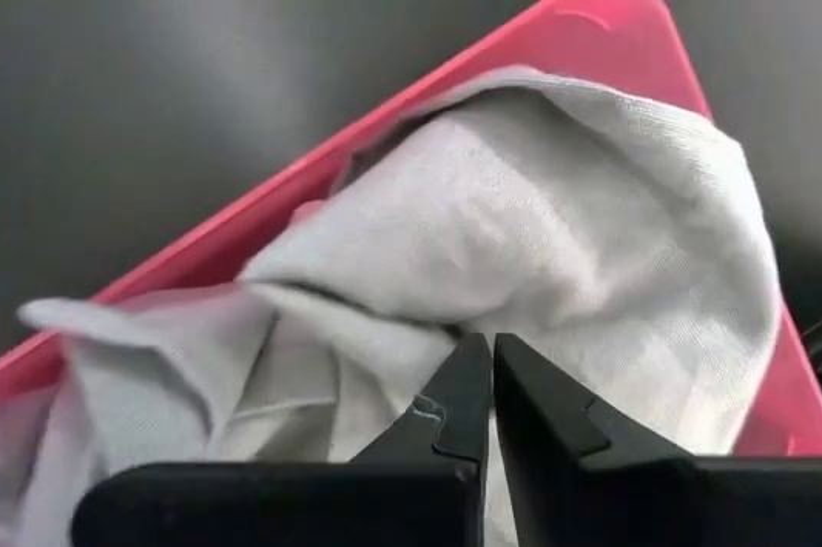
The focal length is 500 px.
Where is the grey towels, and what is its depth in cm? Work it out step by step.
Pixel: (579, 230)
Edges: (62, 344), (768, 237)
Apparent size = sqrt((768 - 62)^2 + (344 - 237)^2) = 714 px
Actual size ≈ 15.6 cm
Distance from the camera = focal length * actual size / apparent size = 500 * 15.6 / 714 = 10.9 cm
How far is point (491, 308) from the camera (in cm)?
11.3
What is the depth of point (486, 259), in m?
0.105
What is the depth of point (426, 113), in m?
0.110
